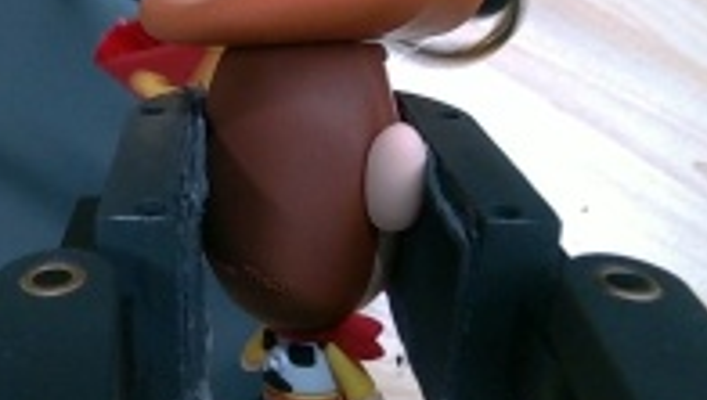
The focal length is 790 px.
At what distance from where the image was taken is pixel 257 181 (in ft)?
0.301

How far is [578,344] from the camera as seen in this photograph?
0.072m

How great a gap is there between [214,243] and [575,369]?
44mm

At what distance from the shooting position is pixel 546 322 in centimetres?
7.9

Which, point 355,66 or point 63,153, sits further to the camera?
point 63,153

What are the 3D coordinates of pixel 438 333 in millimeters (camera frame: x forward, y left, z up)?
(85, -8, -14)

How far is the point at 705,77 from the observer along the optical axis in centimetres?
33.8

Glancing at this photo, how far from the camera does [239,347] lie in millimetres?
268

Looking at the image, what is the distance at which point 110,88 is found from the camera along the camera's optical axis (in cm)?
26.7

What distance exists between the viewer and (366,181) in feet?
0.306

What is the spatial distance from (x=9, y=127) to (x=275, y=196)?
0.653 feet

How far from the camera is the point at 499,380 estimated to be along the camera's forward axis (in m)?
0.084

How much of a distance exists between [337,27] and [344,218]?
0.022 m

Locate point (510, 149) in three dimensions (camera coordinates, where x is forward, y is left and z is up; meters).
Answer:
(0.310, -0.058, 0.020)

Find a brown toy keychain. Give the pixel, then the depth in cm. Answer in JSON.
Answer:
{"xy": [301, 171], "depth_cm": 9.1}

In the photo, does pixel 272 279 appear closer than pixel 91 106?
Yes

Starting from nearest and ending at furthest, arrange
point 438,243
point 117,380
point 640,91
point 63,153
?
point 117,380 → point 438,243 → point 63,153 → point 640,91

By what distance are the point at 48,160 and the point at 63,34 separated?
0.046 metres
